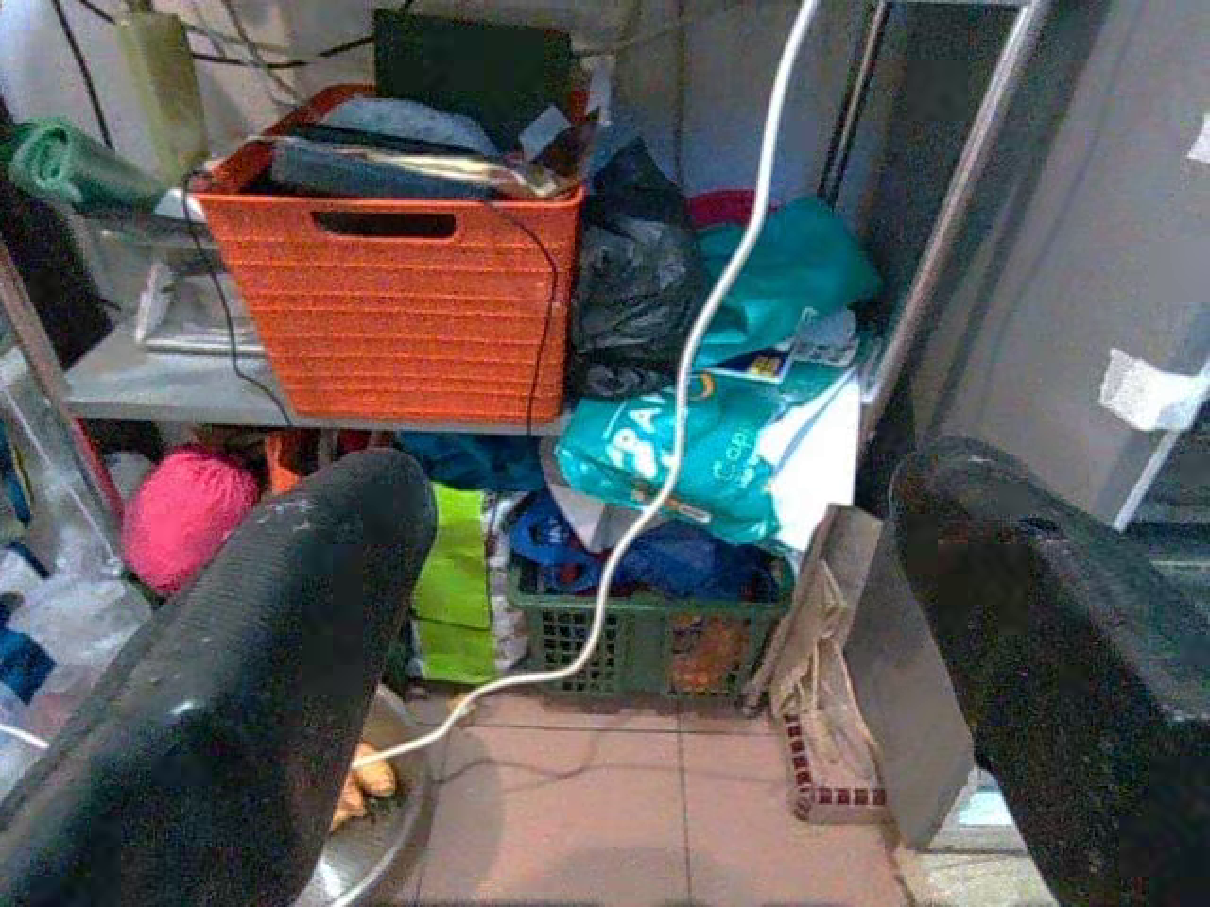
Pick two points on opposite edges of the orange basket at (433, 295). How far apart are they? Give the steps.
Physical size ≈ 26.4 cm
Edges: (232, 274), (567, 309)
Size in the image = √((567 − 232)² + (309 − 274)²) = 337 px
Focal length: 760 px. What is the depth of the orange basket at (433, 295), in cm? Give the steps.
Depth = focal length × physical size / size in the image = 760 × 26.4 / 337 = 59.5 cm
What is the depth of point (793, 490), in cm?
64.7
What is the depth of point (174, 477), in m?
0.757
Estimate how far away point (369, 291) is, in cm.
60.2
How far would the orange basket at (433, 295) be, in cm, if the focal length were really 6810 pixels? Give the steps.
Depth = focal length × physical size / size in the image = 6810 × 26.4 / 337 = 533.5 cm
